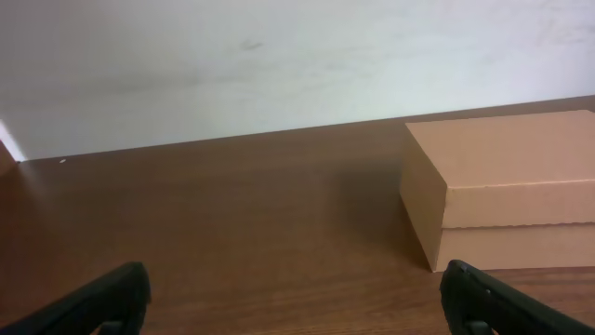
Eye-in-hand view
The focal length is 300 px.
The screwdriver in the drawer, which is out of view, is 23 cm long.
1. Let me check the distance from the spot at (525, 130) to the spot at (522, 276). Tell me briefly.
Looks like 14.4 centimetres.
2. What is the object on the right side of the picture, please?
A light brown box
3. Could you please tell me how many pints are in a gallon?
Eight pints
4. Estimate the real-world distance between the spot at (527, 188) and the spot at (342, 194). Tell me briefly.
Straight line: 22.1 centimetres.
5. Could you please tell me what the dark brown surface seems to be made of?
Wood, or a wood-look material
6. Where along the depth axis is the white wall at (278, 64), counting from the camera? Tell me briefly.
About 56.5 centimetres from the camera.
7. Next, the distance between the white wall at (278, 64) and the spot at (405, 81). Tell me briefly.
About 25.1 centimetres, straight-line.
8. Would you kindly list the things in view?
A box, a brown surface, a pale wall and two dark gripper fingers
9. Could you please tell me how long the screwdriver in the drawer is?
The screwdriver in the drawer is 23 cm long.
